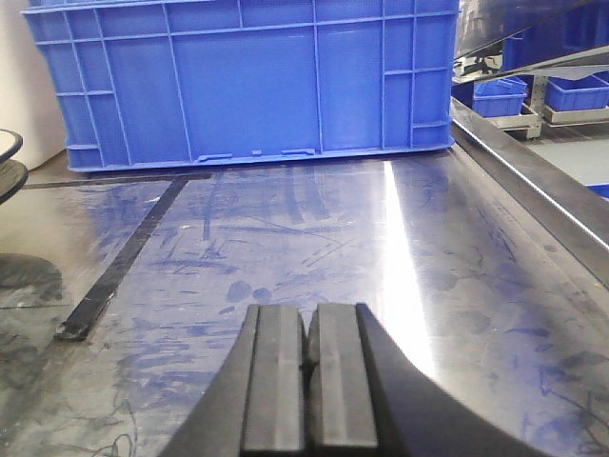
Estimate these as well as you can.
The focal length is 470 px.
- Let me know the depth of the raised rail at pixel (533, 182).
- 13.9 inches
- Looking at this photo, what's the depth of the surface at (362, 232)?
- 13.5 inches
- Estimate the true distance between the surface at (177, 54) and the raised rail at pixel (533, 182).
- 13.2 inches
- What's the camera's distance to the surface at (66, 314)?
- 11.1 inches
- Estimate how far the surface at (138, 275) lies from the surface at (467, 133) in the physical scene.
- 13.4 inches
